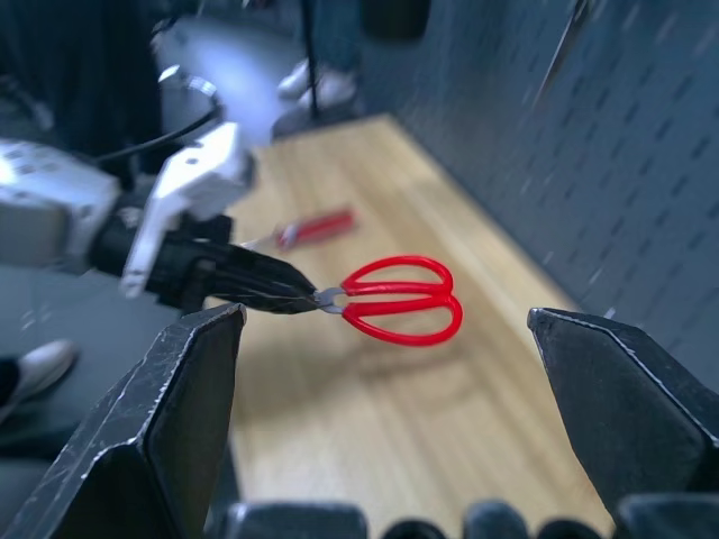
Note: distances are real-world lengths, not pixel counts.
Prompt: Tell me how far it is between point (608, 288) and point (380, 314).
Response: Around 17.5 cm, point to point.

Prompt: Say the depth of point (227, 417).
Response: About 8.8 cm.

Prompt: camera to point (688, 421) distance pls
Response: The depth is 6.1 cm.

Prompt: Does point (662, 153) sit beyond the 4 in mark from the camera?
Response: yes

